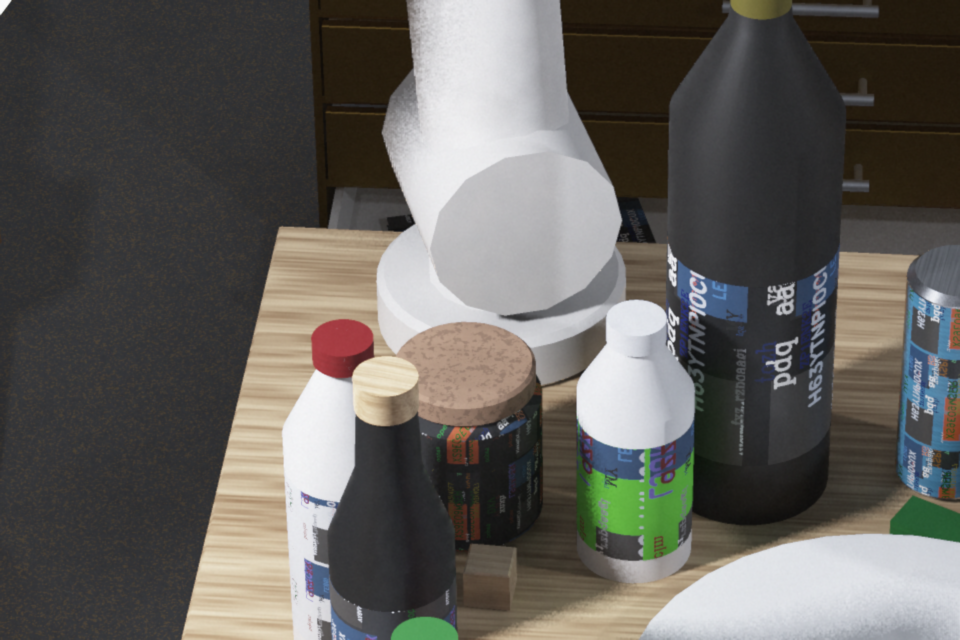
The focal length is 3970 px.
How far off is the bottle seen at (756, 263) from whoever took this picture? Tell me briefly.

Roughly 1.98 meters.

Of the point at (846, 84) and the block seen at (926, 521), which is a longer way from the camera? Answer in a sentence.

That's the point at (846, 84).

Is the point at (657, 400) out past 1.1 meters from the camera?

yes

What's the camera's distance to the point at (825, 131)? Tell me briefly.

About 1.96 meters from the camera.

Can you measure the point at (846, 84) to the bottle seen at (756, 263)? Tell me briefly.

About 1.69 meters, straight-line.

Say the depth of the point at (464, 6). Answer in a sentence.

The point at (464, 6) sits about 2.06 meters away.

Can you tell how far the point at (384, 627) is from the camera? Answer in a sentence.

The camera is 1.86 meters from the point at (384, 627).

